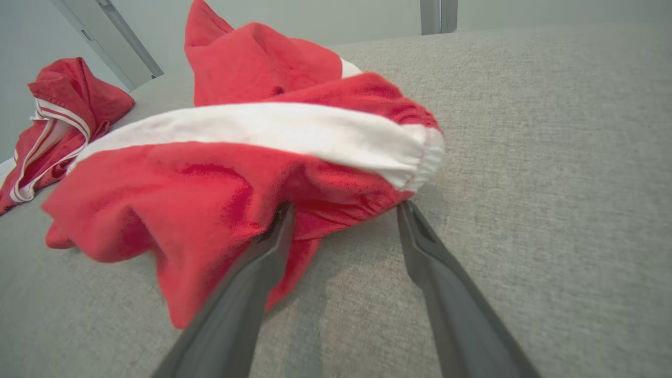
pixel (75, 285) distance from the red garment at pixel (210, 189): 161 mm
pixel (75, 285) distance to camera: 165 mm
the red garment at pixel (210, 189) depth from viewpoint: 92 mm
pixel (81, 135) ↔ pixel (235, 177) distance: 358 mm
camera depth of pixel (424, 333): 92 mm
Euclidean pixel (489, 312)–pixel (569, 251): 60 mm
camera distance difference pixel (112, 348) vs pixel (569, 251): 33 mm
